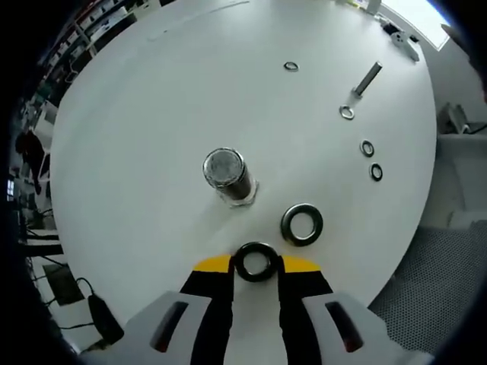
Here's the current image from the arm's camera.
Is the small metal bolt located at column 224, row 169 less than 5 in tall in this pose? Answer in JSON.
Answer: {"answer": true}
